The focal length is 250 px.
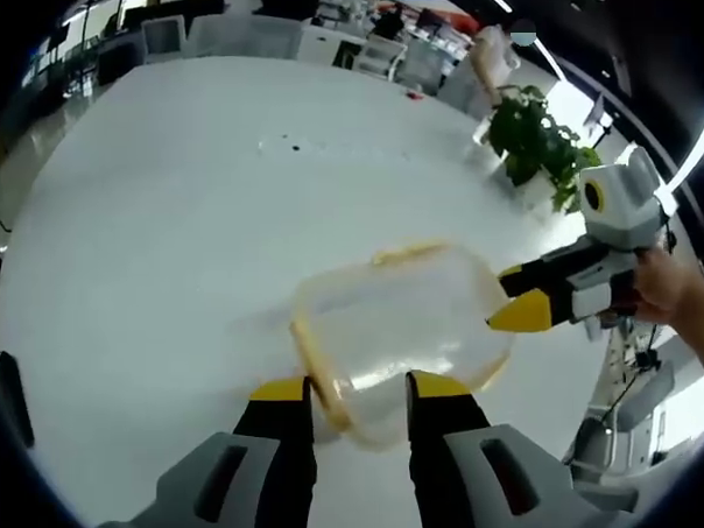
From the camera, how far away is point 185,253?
0.623 ft

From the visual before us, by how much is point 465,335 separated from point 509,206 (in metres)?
0.422

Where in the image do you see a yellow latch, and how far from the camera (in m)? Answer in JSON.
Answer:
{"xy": [318, 382], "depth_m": 0.116}

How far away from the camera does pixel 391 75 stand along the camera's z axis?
2166 millimetres

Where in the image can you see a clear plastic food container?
(391,324)

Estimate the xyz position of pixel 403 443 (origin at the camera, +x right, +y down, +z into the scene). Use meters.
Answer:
(0.042, 0.152, 0.166)

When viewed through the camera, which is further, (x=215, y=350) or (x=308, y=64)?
(x=308, y=64)

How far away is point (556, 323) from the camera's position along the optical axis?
130 millimetres

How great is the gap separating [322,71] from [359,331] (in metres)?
0.784

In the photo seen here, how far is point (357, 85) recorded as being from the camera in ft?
2.005

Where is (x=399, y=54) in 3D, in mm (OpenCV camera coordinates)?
(490, -2305, 1956)

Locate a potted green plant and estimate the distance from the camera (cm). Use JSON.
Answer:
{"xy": [540, 143], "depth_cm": 39.2}

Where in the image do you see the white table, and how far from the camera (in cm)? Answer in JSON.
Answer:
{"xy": [192, 213], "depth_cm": 21.2}

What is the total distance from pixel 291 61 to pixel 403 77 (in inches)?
57.88

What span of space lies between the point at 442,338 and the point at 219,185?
0.295 meters

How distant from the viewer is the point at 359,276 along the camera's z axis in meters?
0.243

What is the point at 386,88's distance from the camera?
0.711m

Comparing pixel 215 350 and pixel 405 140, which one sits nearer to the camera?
pixel 215 350

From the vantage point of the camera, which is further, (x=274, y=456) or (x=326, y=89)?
(x=326, y=89)

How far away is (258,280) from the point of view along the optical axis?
0.205 meters

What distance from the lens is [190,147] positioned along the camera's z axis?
0.258 m
